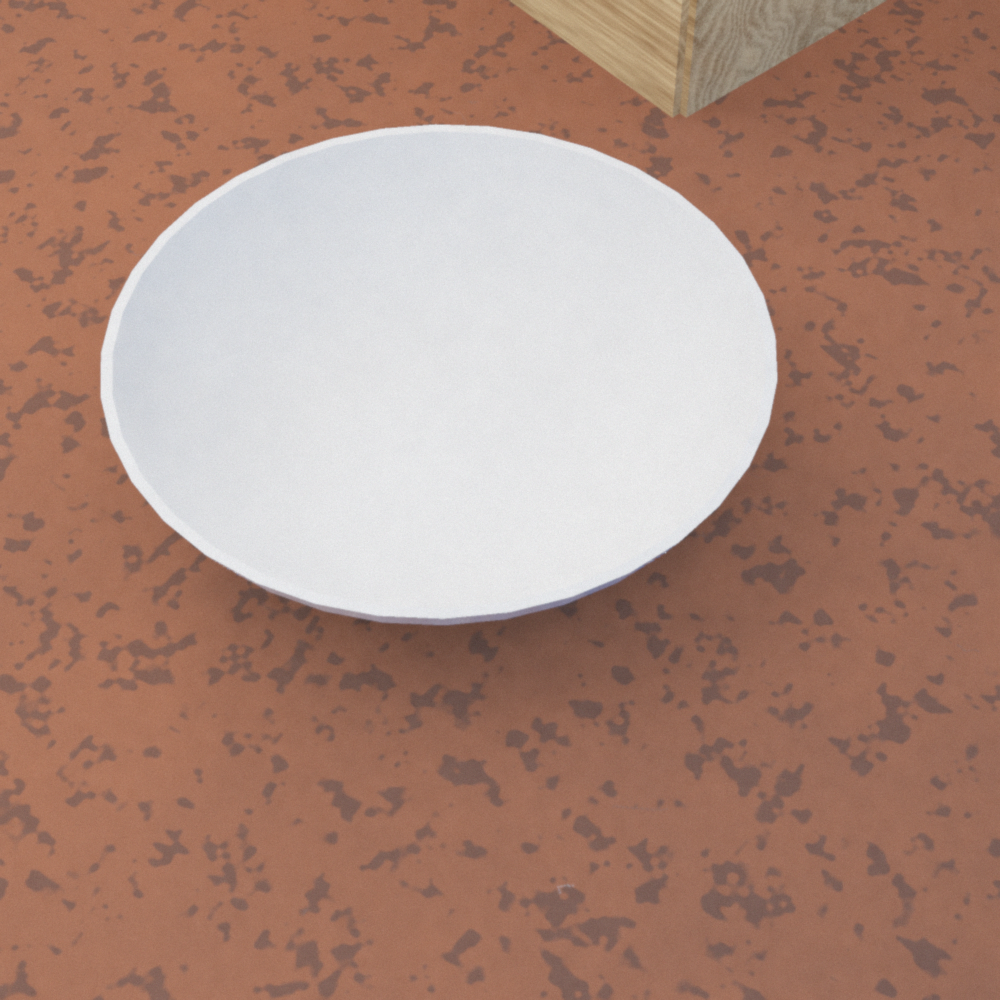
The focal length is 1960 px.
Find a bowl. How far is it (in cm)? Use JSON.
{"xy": [438, 373], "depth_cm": 57.3}
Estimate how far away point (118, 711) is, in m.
0.50
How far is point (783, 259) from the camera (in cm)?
60.9
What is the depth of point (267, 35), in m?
0.68
